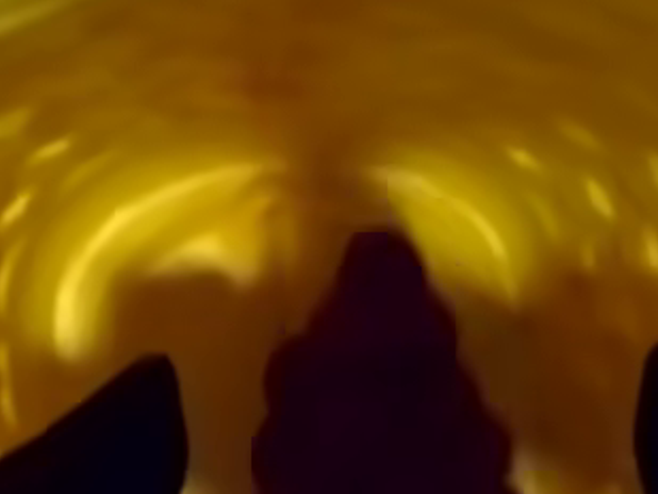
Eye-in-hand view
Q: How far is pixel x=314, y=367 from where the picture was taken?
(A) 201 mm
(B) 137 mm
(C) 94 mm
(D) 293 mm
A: (A)
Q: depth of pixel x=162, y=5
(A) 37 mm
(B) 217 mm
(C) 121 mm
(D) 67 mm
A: (C)
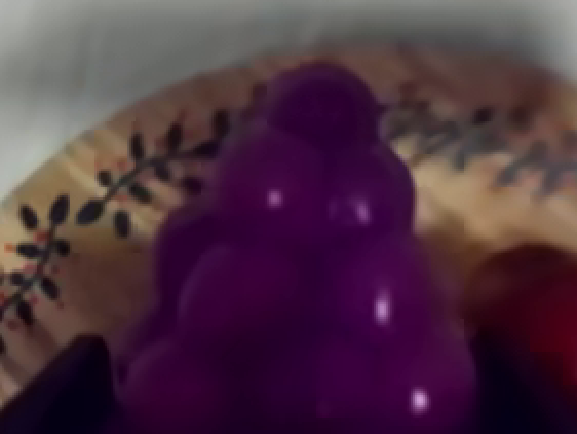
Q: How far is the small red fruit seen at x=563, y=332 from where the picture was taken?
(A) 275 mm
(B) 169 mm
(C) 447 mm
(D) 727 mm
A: (B)
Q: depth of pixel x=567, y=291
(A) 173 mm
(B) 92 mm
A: (A)
